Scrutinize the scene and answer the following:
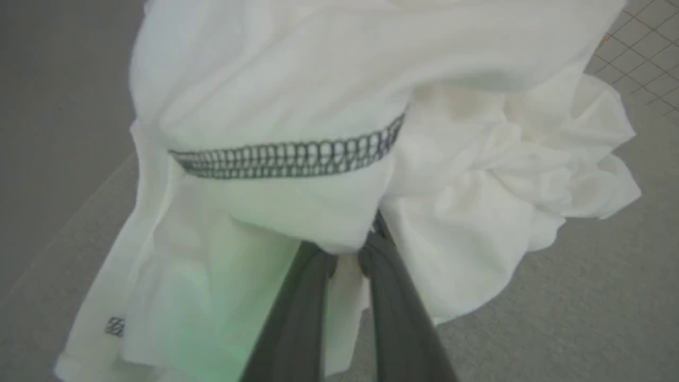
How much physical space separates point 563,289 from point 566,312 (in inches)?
0.49

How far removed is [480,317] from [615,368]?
0.274 ft

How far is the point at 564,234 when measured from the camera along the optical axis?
0.16 metres

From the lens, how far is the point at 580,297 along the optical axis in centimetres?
14.5

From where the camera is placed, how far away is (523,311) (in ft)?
0.46

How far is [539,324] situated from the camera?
0.14 metres

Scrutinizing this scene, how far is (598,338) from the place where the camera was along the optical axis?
13.8cm

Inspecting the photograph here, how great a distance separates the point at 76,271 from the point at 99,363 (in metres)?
0.07

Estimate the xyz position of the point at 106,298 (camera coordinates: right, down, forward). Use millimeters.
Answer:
(-116, 59, 124)

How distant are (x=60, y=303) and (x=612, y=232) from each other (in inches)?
13.72

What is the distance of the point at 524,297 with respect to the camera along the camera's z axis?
5.68 inches

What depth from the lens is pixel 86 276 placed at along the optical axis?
14.8 centimetres

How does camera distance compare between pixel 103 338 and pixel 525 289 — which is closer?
pixel 103 338

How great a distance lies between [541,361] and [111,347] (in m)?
0.22

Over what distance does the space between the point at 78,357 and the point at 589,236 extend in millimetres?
287

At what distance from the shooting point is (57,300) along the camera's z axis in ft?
0.47

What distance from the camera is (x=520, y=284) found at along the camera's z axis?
14.7 cm

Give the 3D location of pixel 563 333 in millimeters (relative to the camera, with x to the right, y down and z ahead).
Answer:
(126, 86, 138)

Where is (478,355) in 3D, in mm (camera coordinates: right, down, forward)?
(74, 92, 133)
